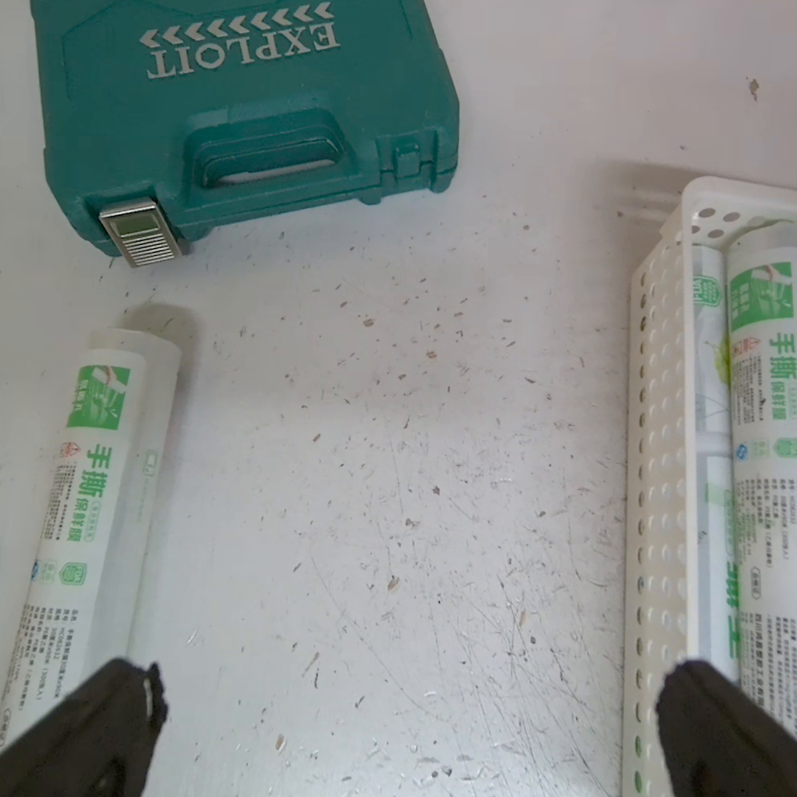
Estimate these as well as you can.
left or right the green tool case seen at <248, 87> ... Left
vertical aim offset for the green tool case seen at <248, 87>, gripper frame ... 9.1 cm up
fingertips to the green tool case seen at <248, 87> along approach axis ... 29.9 cm
